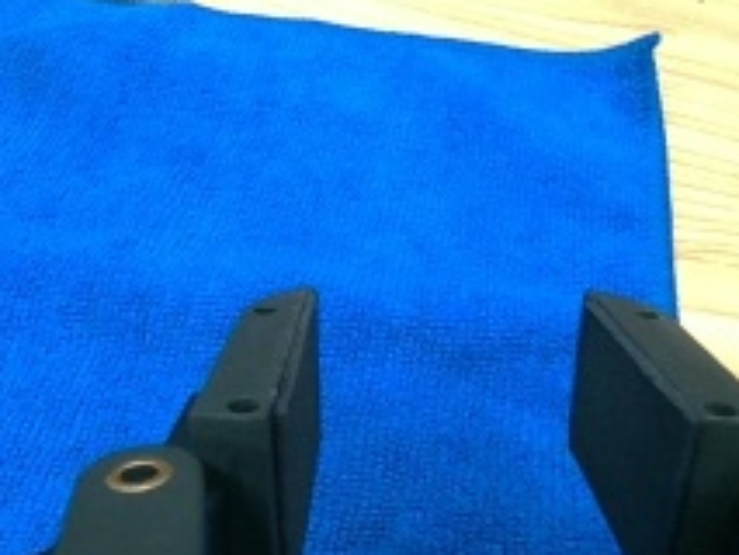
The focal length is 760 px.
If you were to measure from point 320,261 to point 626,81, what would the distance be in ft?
0.37

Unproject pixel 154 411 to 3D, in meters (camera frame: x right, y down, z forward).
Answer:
(-0.044, 0.028, 0.156)

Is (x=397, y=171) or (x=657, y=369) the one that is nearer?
(x=657, y=369)

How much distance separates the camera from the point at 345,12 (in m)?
0.25

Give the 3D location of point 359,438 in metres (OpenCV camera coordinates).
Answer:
(-0.002, 0.033, 0.152)

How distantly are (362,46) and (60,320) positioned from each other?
0.393ft

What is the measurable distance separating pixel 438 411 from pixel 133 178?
99 mm

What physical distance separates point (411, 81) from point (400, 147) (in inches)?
1.08

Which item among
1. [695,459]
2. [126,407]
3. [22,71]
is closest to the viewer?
[695,459]

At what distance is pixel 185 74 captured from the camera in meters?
0.22

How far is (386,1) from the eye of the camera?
0.829ft

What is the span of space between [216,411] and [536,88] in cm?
17.2

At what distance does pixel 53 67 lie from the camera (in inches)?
8.62

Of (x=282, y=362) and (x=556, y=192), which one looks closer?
(x=282, y=362)

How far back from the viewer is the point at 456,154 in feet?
0.66

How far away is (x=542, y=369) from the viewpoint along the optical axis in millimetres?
163

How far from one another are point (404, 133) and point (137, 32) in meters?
0.09

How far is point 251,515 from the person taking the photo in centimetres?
7.7

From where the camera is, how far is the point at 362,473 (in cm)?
14.8

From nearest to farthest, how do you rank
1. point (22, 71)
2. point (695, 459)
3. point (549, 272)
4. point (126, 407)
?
1. point (695, 459)
2. point (126, 407)
3. point (549, 272)
4. point (22, 71)

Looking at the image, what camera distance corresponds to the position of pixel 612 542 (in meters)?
0.14

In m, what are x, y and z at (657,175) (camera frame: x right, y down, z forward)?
(0.076, -0.027, 0.199)
